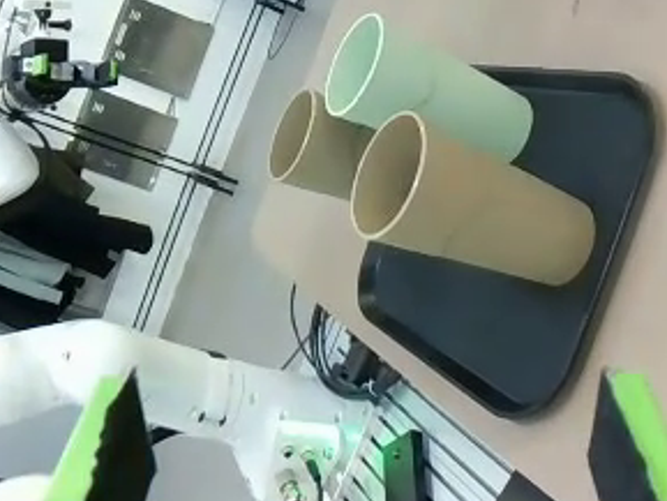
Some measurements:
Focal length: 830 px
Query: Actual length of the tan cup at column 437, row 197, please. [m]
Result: 0.170
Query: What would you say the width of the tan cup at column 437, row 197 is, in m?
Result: 0.072
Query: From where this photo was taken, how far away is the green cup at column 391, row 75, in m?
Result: 0.612
